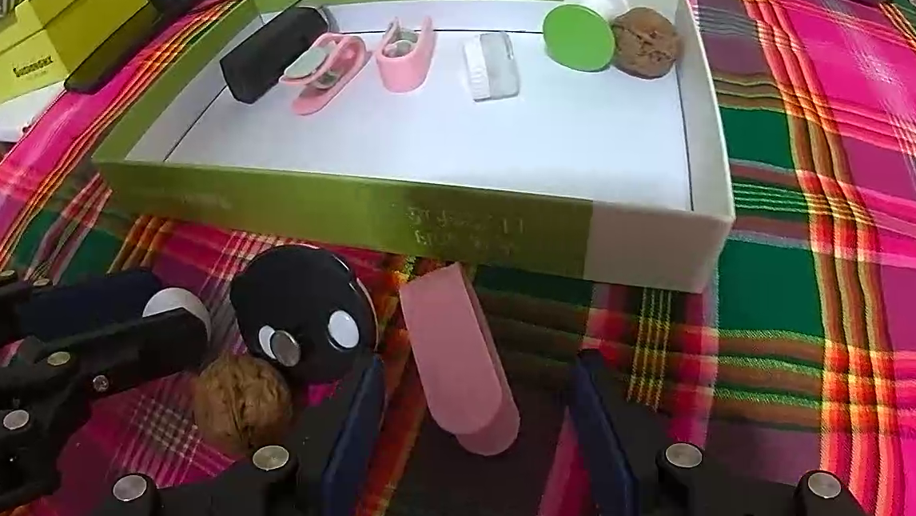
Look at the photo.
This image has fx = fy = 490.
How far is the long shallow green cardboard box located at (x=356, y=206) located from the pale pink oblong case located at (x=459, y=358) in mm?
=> Roughly 57 mm in a straight line.
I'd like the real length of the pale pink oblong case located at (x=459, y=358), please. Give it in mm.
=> It measures roughly 49 mm.
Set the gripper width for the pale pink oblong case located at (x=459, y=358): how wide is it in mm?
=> Best guess: 19 mm.
